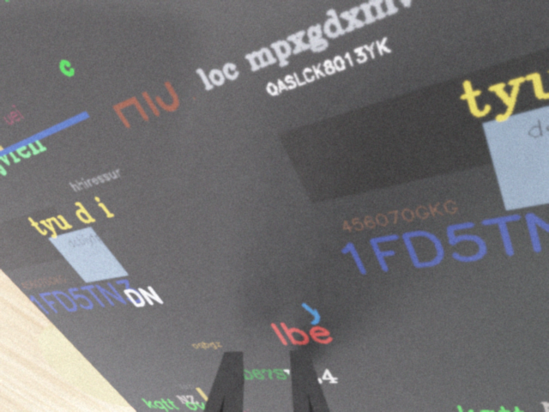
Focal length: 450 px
What's the z-distance of the book at (285, 195) from the camera, in centimeters? Answer: approx. 7.2 cm
What is the depth value of the spot at (221, 161), in centimeters? Answer: approx. 7.2 cm
From the camera, how far is the spot at (236, 345), in centimeters? Answer: approx. 10.2 cm
Who's farther from the camera here, the spot at (69, 180) or the spot at (76, 4)? Answer: the spot at (69, 180)
For this image, determine the depth of the spot at (58, 168). [centimeters] Answer: approx. 8.5 cm
how far away is the spot at (109, 182) from the camera in this shot
[centimeters] Answer: approx. 8.3 cm
